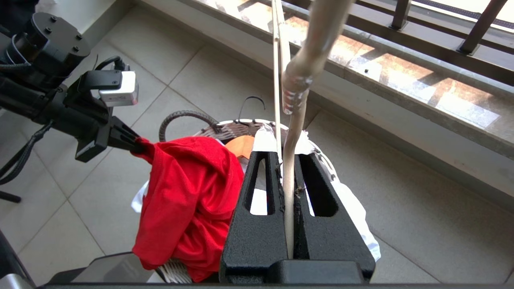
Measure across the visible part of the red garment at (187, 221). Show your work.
Real size ≈ 22.4 cm
Endpoints: (187, 137), (188, 273)
Size in pixels = sqrt((188 - 187)^2 + (273 - 137)^2) = 136 px
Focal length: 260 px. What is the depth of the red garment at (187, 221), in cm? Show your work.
Depth = focal length * real size / size in pixels = 260 * 22.4 / 136 = 42.8 cm
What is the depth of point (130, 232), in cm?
88.4
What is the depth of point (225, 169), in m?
0.413
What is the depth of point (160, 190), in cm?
40.1
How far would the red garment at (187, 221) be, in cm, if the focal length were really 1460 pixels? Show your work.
Depth = focal length * real size / size in pixels = 1460 * 22.4 / 136 = 240.5 cm
